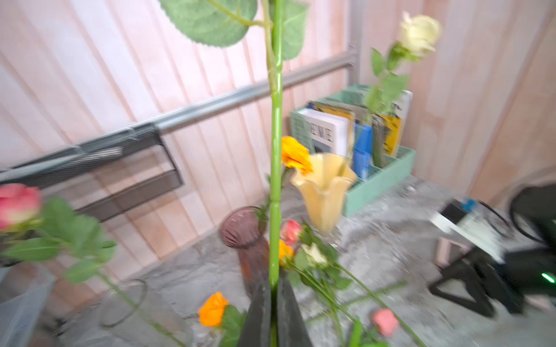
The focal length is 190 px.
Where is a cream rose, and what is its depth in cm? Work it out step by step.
Position in the image: (421, 28)
Opposite edges: (401, 31), (437, 39)
Size in pixels = sqrt((437 - 401)**2 + (39 - 31)**2) = 37 px
Actual size ~ 6.9 cm
Distance from the camera = focal length * actual size / size in pixels = 190 * 6.9 / 37 = 35.4 cm
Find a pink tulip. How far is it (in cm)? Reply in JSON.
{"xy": [290, 230], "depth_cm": 53.8}
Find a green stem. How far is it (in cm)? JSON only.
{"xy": [373, 294], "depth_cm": 42.0}
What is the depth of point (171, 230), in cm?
63.7
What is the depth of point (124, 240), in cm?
57.3
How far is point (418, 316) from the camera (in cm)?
38.3
